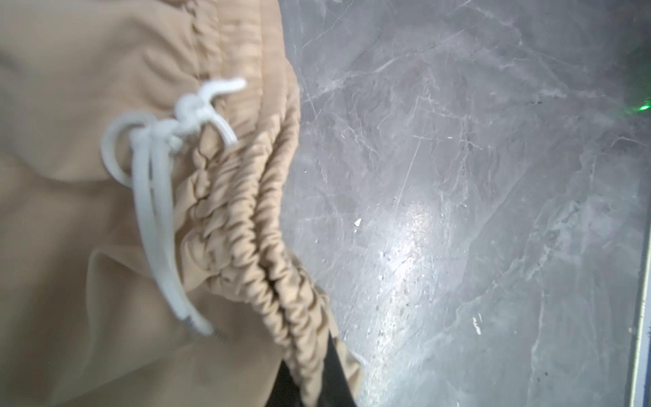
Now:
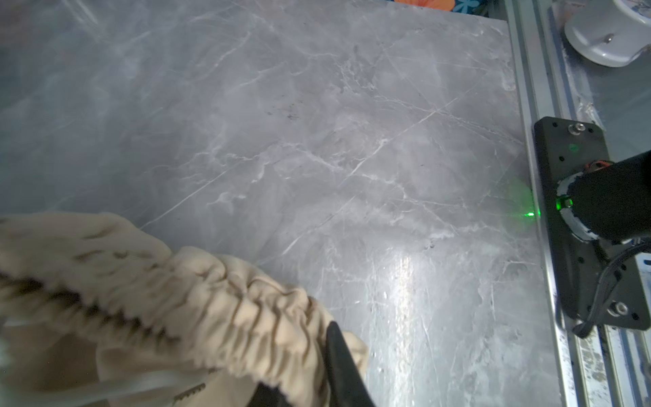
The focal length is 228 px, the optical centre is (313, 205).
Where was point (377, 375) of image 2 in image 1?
[458, 210]
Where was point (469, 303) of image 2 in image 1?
[567, 167]
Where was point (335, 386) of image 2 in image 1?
on the gripper
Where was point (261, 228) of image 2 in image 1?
[356, 38]
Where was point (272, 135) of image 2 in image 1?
out of view
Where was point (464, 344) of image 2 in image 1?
[553, 202]
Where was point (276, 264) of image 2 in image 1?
[368, 80]
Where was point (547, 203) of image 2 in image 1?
out of view
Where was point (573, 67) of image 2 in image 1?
out of view
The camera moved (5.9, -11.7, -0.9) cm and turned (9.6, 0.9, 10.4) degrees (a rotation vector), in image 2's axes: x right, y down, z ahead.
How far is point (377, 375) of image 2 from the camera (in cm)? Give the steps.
Match in image 1: (458, 210)
Lens distortion: small, but non-square pixels can throw off triangulation
Estimated depth ≈ 18.4 cm
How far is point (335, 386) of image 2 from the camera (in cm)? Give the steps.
Match in image 1: it moves with the camera, so can't triangulate
Estimated depth ≈ 6.2 cm
